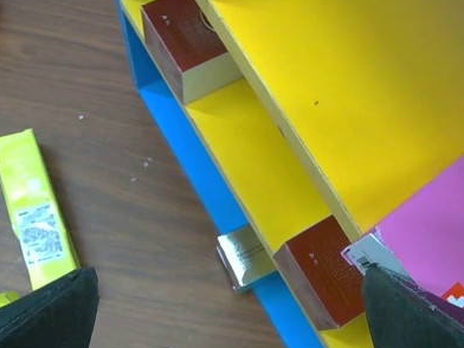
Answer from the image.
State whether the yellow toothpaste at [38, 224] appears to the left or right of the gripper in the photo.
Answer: left
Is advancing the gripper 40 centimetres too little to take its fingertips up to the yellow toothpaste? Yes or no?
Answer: no
